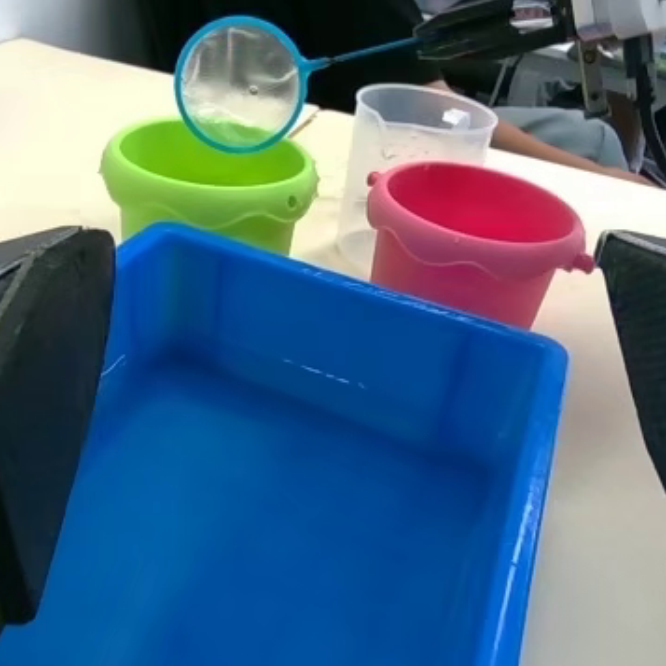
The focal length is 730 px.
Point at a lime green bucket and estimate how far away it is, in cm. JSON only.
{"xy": [176, 193], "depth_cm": 37.4}
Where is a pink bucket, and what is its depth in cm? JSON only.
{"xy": [474, 239], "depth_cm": 34.5}
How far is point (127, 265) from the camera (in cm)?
32.0
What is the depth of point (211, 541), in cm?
27.7
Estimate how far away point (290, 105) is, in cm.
40.4
